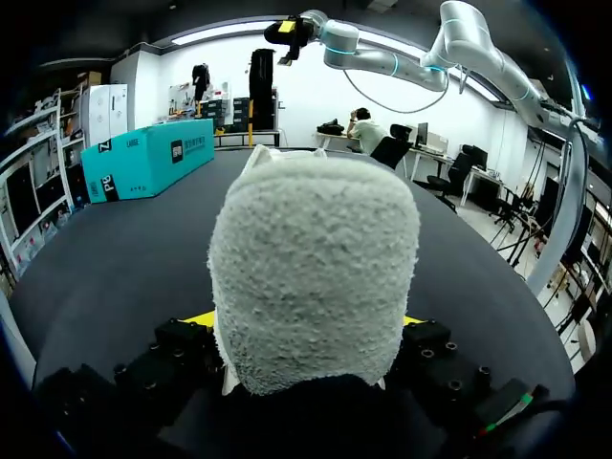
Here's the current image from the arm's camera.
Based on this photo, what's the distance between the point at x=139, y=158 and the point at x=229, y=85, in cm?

~311.1 cm

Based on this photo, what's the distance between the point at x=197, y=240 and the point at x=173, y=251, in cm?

~3.6 cm

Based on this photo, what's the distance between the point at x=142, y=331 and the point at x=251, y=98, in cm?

~250.6 cm

